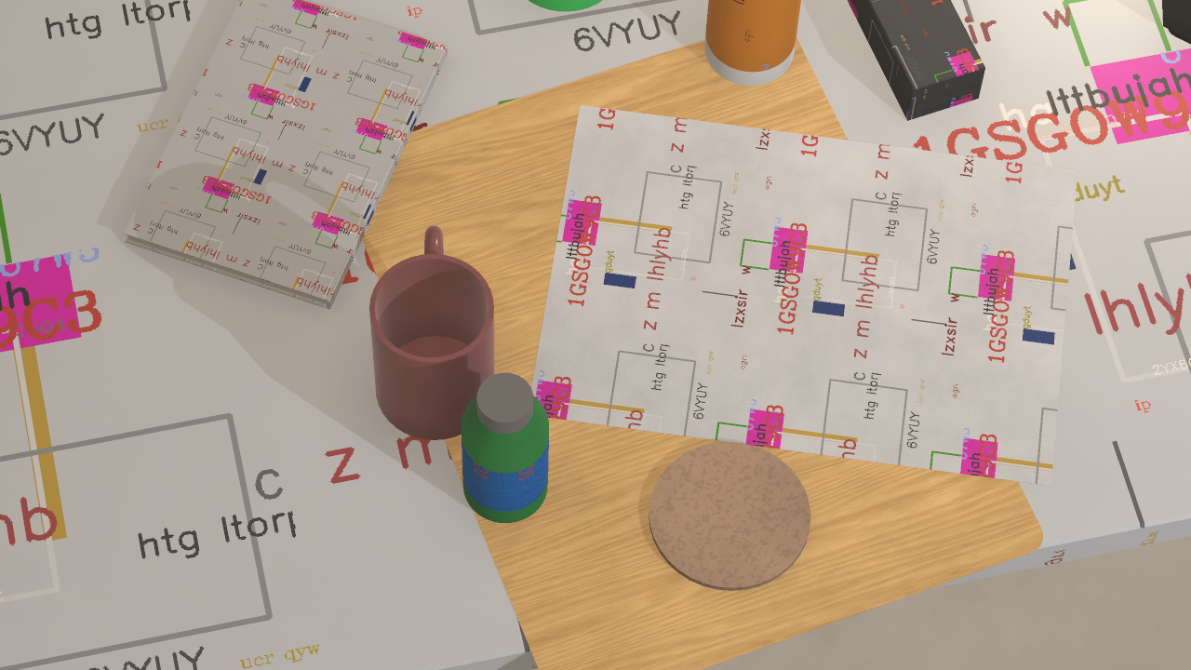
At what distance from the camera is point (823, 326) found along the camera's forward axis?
1.923 meters

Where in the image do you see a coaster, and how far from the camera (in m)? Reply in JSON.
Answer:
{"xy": [729, 515], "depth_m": 1.859}

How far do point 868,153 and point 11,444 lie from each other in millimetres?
527

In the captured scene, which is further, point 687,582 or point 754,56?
point 754,56

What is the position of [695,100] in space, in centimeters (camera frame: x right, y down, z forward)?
(6.0, -13.9, 199.6)

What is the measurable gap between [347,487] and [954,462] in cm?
34.0

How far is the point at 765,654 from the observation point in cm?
250.5

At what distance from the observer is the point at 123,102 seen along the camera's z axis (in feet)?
6.518

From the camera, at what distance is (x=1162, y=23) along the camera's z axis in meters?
2.030

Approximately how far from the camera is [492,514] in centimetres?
185.1

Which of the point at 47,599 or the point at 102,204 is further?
the point at 102,204

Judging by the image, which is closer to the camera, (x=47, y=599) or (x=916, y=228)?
(x=47, y=599)

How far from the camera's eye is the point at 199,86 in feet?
6.501

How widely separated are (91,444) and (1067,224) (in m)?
0.578

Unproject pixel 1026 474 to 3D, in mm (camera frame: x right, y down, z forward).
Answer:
(242, 78, 1880)

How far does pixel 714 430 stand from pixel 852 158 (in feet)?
0.657

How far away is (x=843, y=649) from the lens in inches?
98.76

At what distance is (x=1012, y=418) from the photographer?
1.897 m
